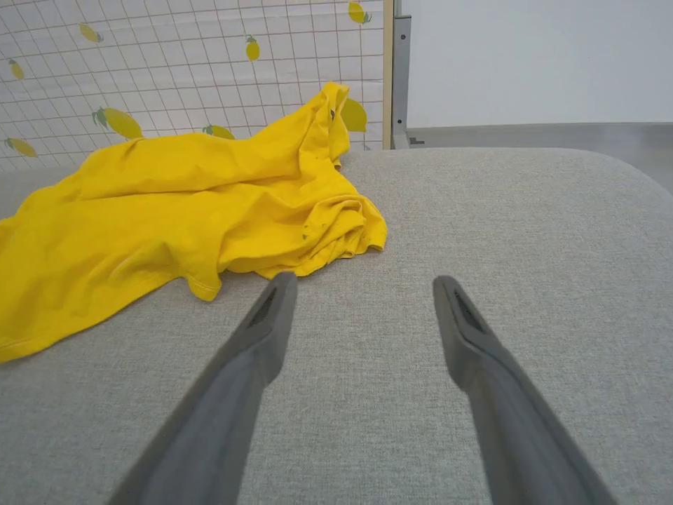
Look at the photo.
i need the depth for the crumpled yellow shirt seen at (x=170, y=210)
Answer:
32.6 cm
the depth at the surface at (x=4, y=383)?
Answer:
21.8 cm
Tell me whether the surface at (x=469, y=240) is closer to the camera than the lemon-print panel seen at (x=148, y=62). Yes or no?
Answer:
yes
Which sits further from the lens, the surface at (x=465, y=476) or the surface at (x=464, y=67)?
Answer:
the surface at (x=464, y=67)
